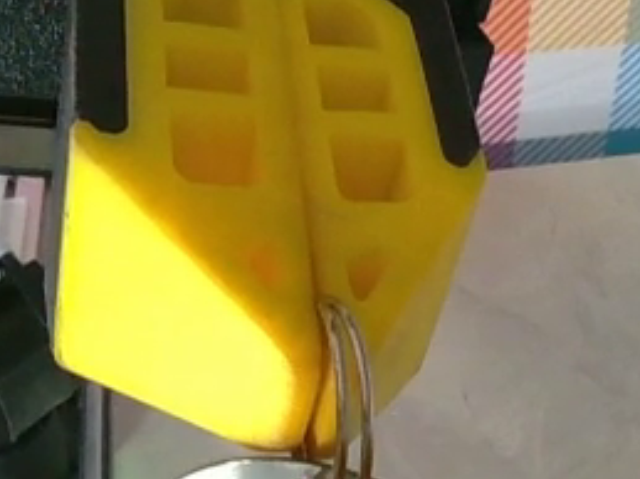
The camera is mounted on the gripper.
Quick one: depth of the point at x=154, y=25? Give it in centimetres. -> Roughly 11.7 cm from the viewpoint.
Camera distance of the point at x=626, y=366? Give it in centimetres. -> About 61.7 cm.
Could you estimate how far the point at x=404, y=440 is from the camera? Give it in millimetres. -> Maybe 574 mm.
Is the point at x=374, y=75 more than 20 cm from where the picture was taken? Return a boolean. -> false
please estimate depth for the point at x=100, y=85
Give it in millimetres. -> Close to 110 mm.
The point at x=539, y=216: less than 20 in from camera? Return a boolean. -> false
